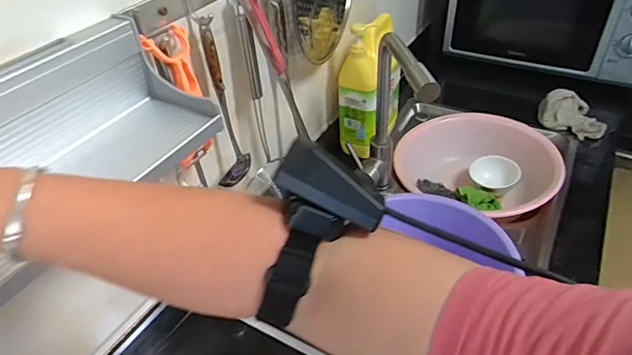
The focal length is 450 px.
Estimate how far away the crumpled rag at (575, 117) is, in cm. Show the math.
Edges: (539, 103), (607, 128)
Physical size ~ 16.4 cm
Apparent size = sqrt((607 - 539)**2 + (128 - 103)**2) = 72 px
Distance = focal length * physical size / apparent size = 450 * 16.4 / 72 = 102.5 cm
